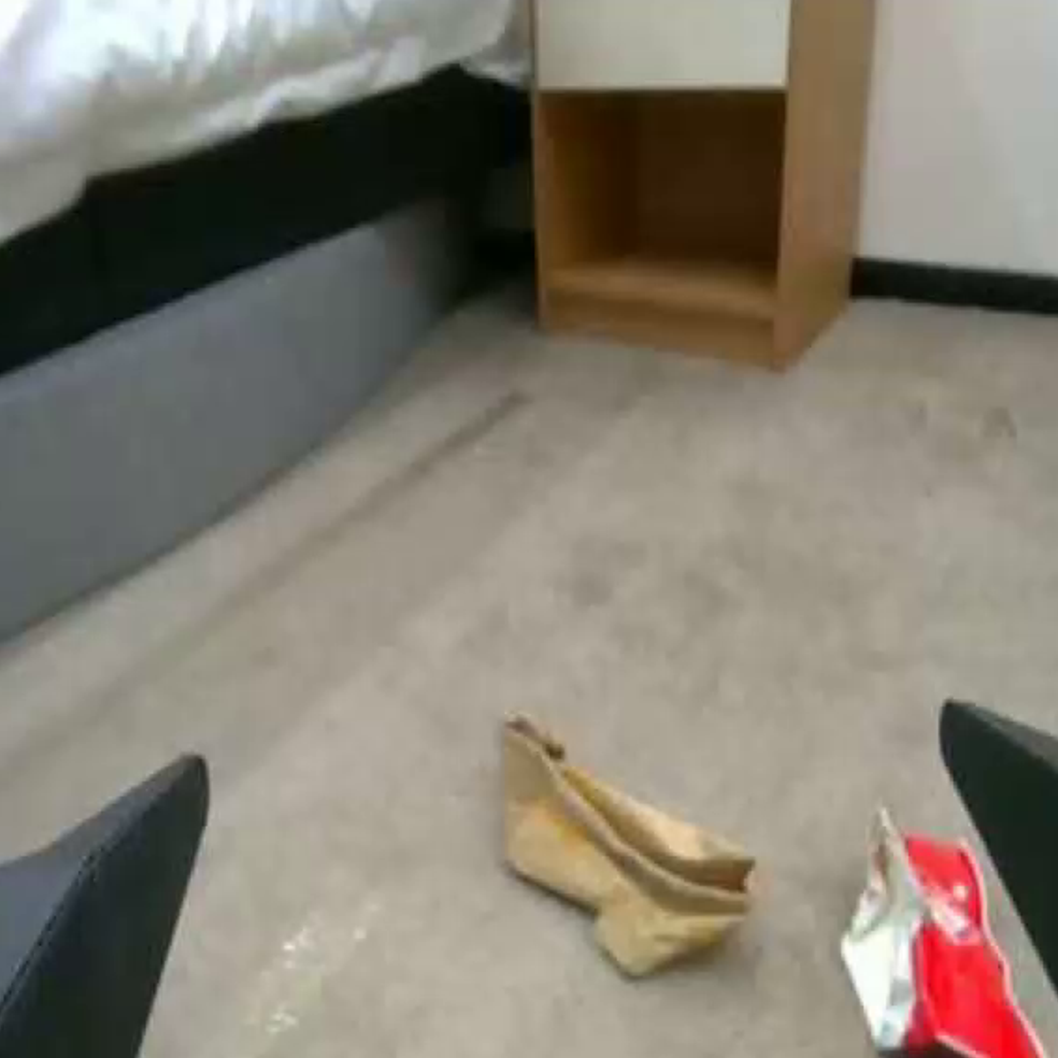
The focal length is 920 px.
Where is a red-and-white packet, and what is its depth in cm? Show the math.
Pixel: (918, 948)
Endpoints: (860, 1000), (1000, 952)
Size in pixels = √((1000 − 860)² + (1000 − 952)²) = 148 px
Physical size ≈ 7.6 cm
Depth = focal length × physical size ÷ size in pixels = 920 × 7.6 ÷ 148 = 47.2 cm
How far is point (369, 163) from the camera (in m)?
1.186
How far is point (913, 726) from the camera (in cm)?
69.6
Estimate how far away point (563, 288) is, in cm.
142.1
